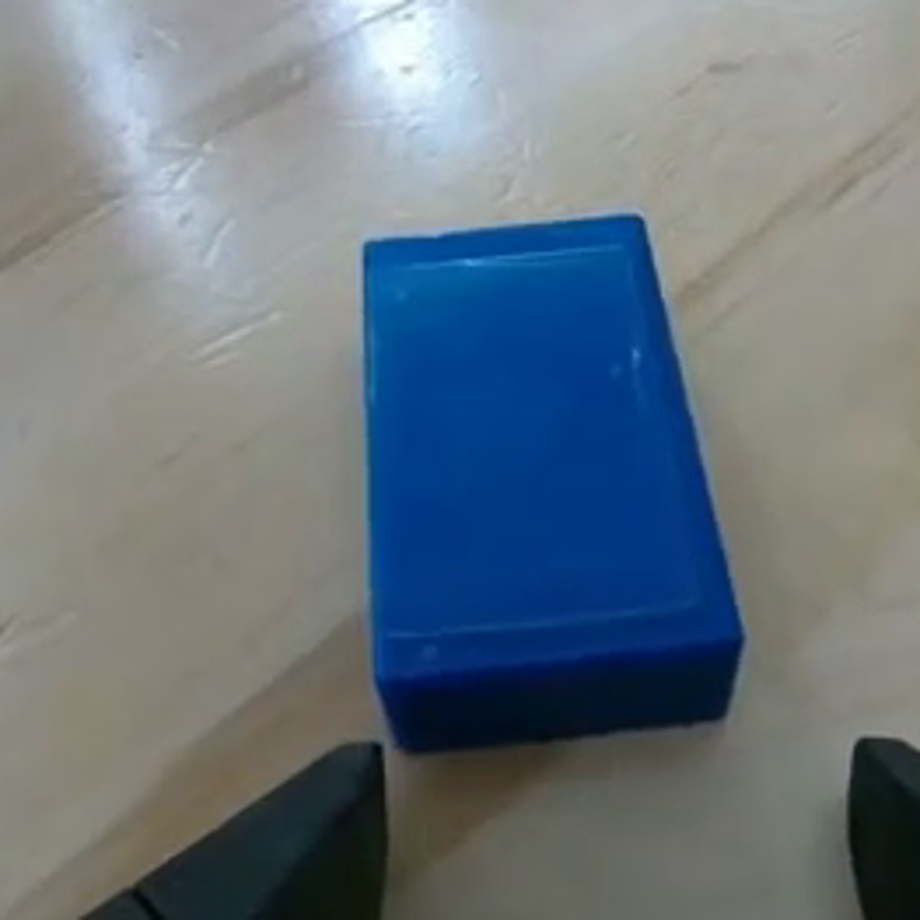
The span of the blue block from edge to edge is 34 mm.
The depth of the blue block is 114 mm.
